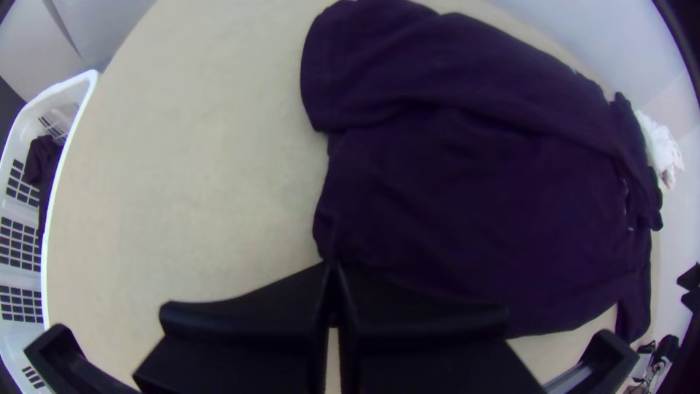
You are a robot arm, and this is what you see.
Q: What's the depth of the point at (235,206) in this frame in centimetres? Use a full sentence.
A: The estimated depth of the point at (235,206) from the camera is 14.5 cm.
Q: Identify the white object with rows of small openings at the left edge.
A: It is a plastic laundry basket.
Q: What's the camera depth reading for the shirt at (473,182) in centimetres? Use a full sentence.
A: The estimated depth of the shirt at (473,182) from the camera is 14.5 cm.
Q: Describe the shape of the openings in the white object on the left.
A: The openings are small and roughly rectangular, arranged in a grid.
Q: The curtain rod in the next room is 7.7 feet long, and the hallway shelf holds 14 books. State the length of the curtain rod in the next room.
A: 7.7 feet
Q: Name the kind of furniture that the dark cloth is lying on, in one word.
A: Table
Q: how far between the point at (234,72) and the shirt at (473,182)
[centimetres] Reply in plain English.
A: Straight-line distance, the point at (234,72) to the shirt at (473,182): 19.5 cm.
